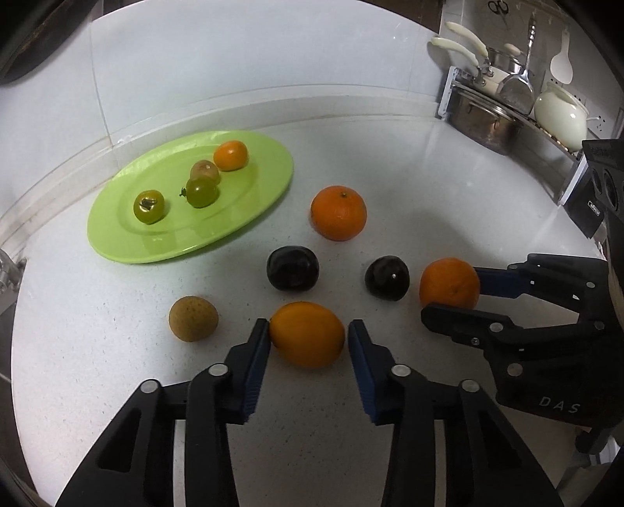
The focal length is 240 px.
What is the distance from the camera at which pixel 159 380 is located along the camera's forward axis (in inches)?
4.10

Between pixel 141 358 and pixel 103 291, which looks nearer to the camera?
pixel 141 358

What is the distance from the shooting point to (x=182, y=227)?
0.168 m

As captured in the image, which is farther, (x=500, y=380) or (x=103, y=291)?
(x=103, y=291)

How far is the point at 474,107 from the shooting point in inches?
14.47

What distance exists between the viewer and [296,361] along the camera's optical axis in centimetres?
10.4

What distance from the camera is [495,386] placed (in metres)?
0.106

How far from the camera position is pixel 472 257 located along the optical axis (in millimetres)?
176

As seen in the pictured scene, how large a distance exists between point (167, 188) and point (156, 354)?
0.168 m

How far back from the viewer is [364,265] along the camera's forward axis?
163 mm

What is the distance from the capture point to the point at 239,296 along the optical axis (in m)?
0.143

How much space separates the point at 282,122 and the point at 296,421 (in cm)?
38.4

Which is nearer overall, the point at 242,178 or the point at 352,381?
the point at 352,381

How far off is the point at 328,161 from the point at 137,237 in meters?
0.212

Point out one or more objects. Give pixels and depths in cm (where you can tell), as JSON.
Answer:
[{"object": "small orange", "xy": [230, 155], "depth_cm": 20.8}, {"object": "brown fruit", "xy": [193, 319], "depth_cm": 11.0}, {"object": "green plate", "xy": [250, 203], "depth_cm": 17.6}, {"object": "white jar", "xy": [560, 115]}]

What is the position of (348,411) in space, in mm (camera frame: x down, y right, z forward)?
(74, 20, 104)

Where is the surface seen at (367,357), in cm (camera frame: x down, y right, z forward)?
(3.6, 2.2, 8.6)

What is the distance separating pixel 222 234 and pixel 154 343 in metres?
0.084
